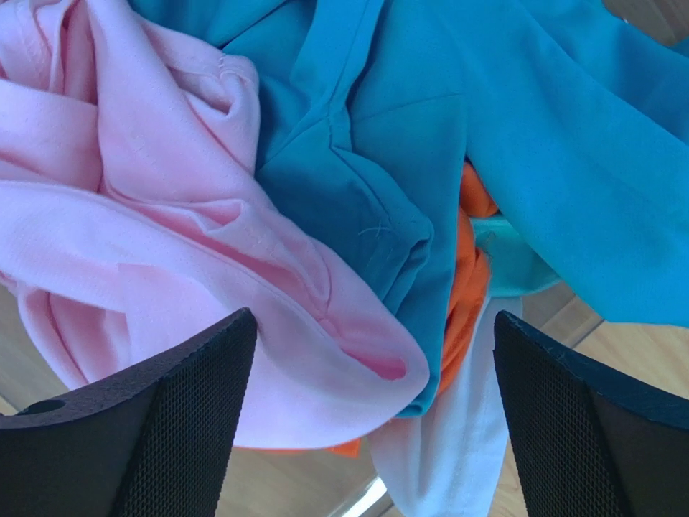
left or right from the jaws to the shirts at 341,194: Left
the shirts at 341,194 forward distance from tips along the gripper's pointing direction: 2.2 in
